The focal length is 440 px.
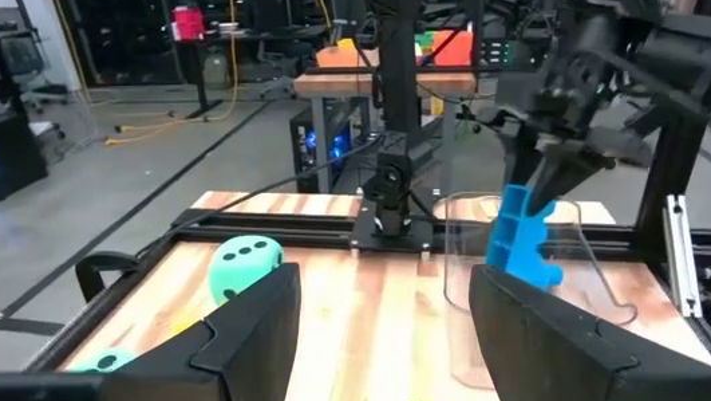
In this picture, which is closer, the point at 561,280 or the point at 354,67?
the point at 561,280

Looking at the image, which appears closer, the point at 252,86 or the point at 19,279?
the point at 19,279

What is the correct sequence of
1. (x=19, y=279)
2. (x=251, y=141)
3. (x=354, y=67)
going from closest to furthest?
(x=354, y=67) < (x=19, y=279) < (x=251, y=141)

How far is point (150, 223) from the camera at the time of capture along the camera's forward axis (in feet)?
8.935

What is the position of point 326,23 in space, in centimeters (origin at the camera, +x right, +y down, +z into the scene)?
(-31.6, -188.6, 465.4)

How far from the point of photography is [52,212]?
292.4cm

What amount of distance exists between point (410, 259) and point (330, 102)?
169.3cm

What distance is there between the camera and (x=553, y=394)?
0.071 metres

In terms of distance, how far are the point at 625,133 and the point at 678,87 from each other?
0.085 meters

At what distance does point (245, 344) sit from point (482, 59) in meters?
2.022

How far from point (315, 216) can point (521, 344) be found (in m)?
0.692

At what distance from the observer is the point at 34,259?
240.7 cm

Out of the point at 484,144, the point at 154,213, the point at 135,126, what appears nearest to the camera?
the point at 154,213

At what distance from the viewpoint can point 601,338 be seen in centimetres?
6.7

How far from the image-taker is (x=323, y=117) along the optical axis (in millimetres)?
2042

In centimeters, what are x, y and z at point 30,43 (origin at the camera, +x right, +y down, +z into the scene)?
(-318.4, -153.3, 419.3)

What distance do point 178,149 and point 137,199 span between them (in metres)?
1.008

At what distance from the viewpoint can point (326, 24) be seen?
15.244 ft

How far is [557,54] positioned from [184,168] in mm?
3461

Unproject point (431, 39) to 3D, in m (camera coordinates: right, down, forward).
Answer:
(0.356, -0.749, 2.038)

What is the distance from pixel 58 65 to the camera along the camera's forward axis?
16.303 feet

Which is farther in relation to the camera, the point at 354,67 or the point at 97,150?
the point at 97,150

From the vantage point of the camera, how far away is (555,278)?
560 mm
